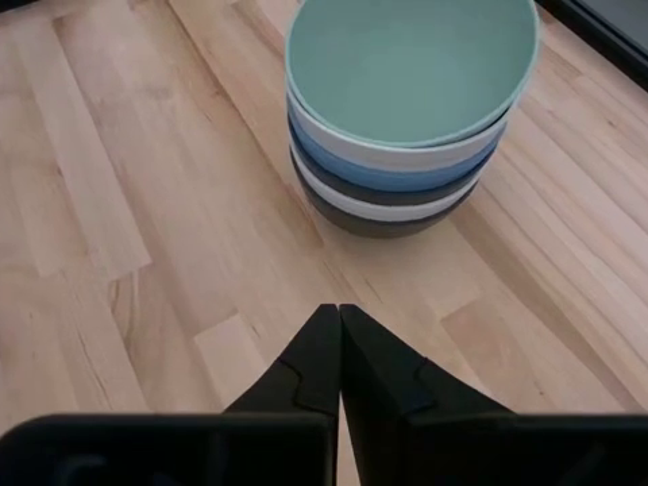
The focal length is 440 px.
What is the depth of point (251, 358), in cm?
34.3
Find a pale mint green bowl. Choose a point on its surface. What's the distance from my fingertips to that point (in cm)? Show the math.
Where the fingertips would meet: at (345, 321), depth ≈ 10.9 cm
Pale mint green bowl: at (411, 68), depth ≈ 30.7 cm
Ahead = object depth - fingertip depth = 30.7 - 10.9 = 19.8 cm
Right of the fingertips ≈ 6.6 cm
Down from the fingertips ≈ -14.4 cm
Distance = √(ahead² + right² + down²) = √(19.8² + 6.6² + (-14.4)²) = 25.4 cm
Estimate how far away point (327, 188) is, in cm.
30.2
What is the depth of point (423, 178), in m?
0.268
